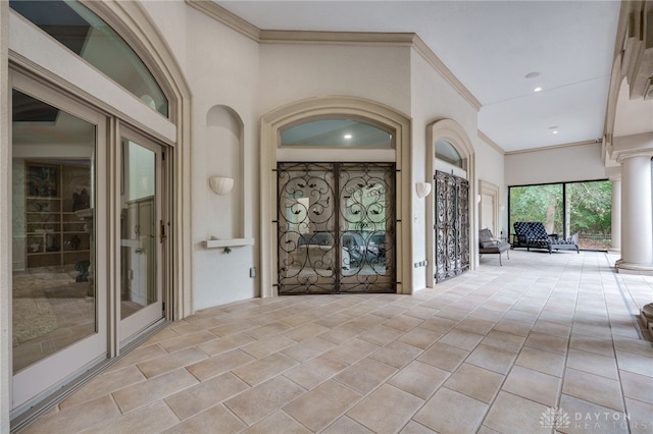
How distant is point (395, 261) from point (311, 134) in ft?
7.28

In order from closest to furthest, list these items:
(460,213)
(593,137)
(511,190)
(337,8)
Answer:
(337,8) < (460,213) < (593,137) < (511,190)

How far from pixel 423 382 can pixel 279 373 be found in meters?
1.00

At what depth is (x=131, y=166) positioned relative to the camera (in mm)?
2816

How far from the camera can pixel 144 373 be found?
2.17 meters

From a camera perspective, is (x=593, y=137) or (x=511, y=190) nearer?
(x=593, y=137)

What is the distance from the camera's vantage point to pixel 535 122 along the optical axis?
818 cm

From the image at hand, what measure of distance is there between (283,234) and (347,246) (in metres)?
0.95

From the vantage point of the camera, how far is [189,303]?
3434 mm

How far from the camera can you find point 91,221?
2.34 meters

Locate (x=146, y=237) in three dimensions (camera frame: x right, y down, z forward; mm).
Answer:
(-1848, 215, 3086)

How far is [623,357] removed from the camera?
7.82 ft

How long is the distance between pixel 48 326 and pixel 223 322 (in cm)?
145

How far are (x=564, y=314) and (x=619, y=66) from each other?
11.7ft

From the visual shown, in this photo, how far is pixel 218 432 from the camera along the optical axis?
156 centimetres

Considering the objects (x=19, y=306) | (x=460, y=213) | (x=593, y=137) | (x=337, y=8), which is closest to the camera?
(x=19, y=306)

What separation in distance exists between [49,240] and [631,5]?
537cm

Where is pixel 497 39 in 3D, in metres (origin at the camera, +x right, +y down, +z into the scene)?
(2.51, -2.62, 4.42)

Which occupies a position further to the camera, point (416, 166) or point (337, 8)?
point (416, 166)

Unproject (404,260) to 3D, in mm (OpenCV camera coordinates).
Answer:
(1137, 631, 4379)

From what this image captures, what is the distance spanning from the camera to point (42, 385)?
188 centimetres

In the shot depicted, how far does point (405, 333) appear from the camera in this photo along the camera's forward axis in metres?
2.88

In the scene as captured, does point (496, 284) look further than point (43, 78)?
Yes
